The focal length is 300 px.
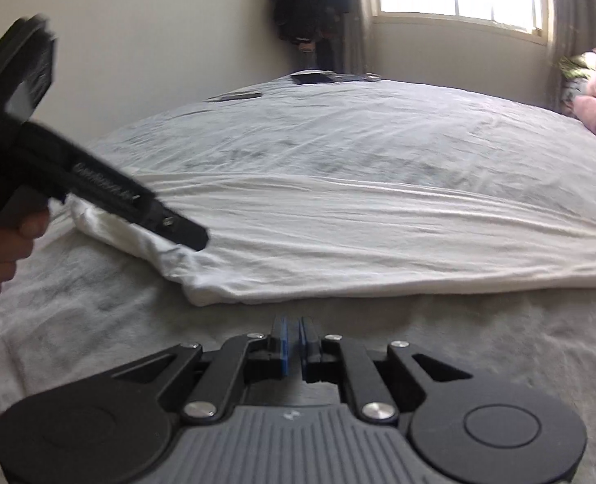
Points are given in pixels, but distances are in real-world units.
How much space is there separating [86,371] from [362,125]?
0.537 metres

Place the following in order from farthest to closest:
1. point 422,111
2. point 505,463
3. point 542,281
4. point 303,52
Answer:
point 303,52, point 422,111, point 542,281, point 505,463

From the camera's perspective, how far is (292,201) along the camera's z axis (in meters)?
0.279

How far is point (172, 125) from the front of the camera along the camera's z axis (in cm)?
70.7

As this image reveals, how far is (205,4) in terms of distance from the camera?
1444mm

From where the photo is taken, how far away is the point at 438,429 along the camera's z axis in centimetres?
4.7

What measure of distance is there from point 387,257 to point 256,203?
13.5cm

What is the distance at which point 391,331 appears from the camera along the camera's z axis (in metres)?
0.159

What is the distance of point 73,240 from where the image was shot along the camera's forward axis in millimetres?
273

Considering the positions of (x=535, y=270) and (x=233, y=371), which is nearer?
(x=233, y=371)

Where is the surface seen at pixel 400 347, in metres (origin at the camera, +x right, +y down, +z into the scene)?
(0.032, 0.033, 0.087)

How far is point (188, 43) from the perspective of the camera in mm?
1486

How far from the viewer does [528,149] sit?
42.5 cm

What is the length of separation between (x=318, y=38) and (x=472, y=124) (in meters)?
1.972

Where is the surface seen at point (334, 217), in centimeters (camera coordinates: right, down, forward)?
(3.1, -2.1, 25.4)

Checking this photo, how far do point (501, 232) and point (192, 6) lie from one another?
79.90 inches

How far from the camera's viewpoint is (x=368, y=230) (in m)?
0.234

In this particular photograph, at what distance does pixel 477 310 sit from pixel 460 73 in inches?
93.27

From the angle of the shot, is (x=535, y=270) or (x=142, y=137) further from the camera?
(x=142, y=137)

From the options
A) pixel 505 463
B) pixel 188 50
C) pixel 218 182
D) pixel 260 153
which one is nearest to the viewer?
pixel 505 463

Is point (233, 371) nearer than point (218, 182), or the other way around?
point (233, 371)

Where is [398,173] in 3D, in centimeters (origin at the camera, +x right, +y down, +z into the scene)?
(11.7, -8.0, 33.8)

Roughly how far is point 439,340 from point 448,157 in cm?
31.3
